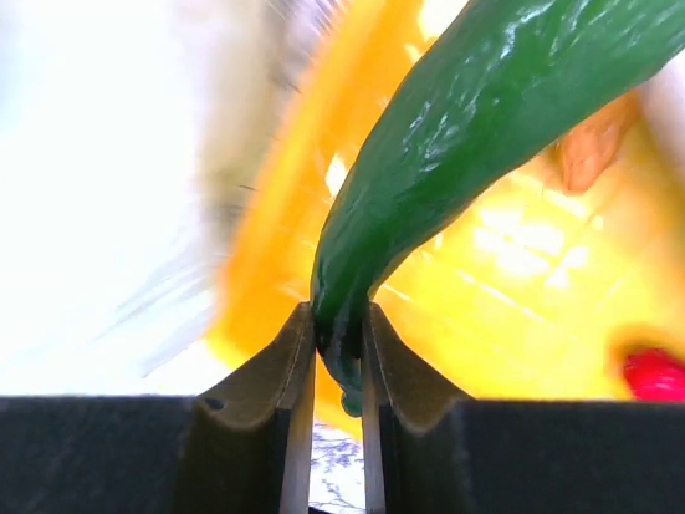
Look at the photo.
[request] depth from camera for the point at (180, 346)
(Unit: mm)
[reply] Looks like 296 mm.
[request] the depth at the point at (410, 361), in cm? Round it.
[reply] Estimated at 10 cm.
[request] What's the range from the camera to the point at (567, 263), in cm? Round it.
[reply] 23 cm from the camera.
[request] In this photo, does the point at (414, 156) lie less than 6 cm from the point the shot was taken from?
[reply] no
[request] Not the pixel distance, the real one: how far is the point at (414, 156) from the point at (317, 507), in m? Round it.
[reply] 0.29 m
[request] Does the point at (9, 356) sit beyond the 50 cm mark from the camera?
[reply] no
